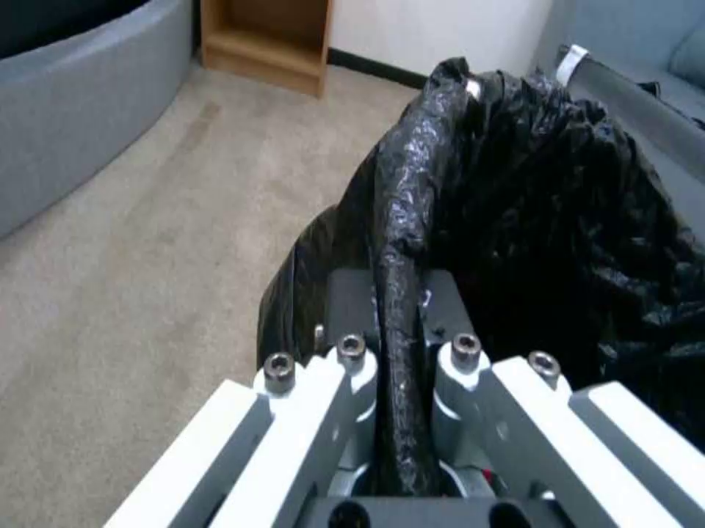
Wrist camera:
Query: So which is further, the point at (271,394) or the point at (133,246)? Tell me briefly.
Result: The point at (133,246) is further.
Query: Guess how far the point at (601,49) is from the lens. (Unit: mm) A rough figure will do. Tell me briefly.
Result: 1288 millimetres, roughly.
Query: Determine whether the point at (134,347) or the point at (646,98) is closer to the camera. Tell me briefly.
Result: The point at (134,347).
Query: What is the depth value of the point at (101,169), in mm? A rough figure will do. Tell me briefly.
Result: It's 728 millimetres away.
